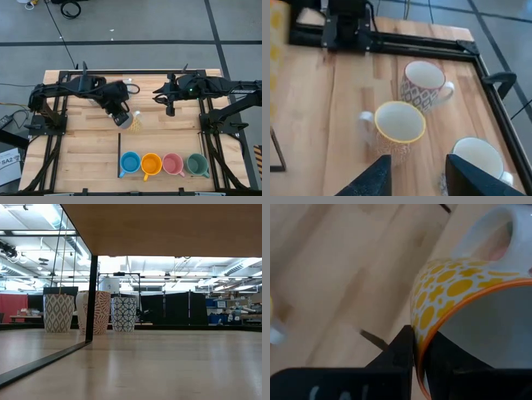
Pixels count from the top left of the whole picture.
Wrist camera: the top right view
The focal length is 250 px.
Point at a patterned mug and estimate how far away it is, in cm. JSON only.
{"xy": [424, 79], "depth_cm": 51.2}
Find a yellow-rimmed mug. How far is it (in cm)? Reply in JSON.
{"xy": [400, 123], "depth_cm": 43.4}
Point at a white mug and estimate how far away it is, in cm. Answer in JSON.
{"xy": [480, 158], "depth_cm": 40.8}
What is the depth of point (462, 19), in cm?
281.2
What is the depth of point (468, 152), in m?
0.409
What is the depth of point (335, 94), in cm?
56.0
